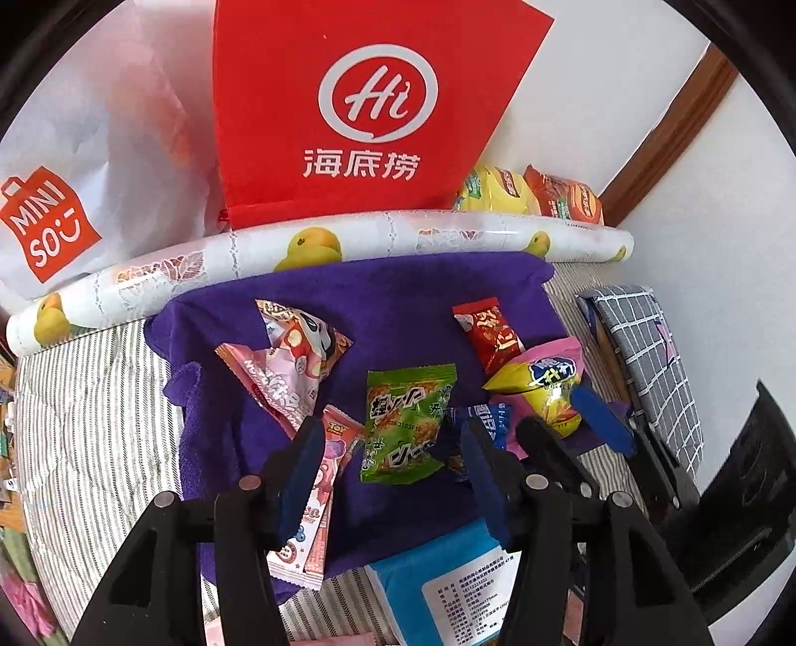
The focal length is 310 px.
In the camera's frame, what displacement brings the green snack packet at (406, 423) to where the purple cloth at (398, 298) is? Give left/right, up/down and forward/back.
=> 0.3 cm left; 8.7 cm up; 8.8 cm forward
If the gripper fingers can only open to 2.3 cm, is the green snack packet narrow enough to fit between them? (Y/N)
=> N
